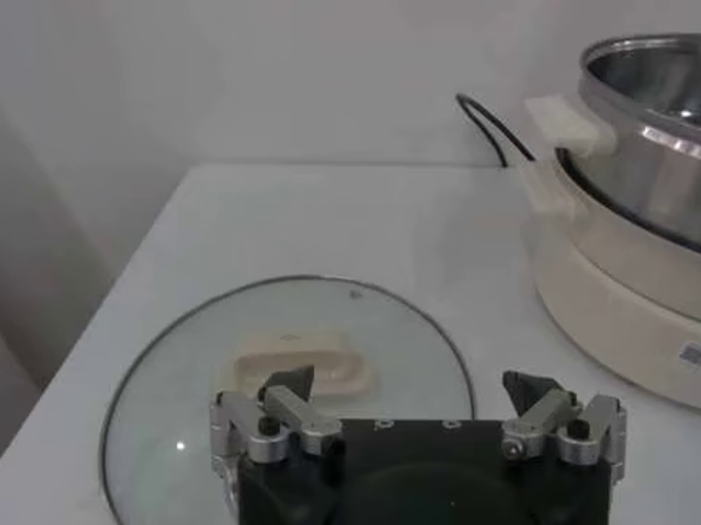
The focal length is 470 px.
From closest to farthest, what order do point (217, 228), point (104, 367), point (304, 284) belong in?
point (104, 367)
point (304, 284)
point (217, 228)

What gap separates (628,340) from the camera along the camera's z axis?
1.182 feet

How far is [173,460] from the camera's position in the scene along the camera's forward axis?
1.118 feet

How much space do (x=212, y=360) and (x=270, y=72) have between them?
384 mm

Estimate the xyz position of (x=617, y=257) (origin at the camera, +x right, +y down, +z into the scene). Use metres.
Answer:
(0.205, -0.004, 0.344)

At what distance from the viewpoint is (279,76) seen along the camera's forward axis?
61.2 centimetres

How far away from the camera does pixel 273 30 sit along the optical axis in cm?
57.8

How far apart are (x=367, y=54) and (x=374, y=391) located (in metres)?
0.421

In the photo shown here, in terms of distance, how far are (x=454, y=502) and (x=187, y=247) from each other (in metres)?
0.473

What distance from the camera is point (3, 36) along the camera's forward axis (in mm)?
590

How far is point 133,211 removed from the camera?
0.741m

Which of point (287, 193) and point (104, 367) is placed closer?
point (104, 367)

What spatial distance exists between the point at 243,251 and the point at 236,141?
0.213 meters

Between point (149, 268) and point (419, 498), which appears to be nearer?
point (419, 498)

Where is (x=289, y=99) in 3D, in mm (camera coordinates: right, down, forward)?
(-80, -216, 630)

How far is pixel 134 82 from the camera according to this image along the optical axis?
2.039 ft

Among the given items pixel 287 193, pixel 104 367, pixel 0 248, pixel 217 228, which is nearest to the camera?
pixel 104 367

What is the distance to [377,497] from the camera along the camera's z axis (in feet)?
0.418

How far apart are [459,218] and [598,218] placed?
240 mm

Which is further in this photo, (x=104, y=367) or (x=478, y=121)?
(x=478, y=121)

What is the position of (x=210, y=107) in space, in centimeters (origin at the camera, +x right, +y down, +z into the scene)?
(-18.5, -20.6, 64.0)

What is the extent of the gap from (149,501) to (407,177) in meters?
0.486

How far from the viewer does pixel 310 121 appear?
2.127ft
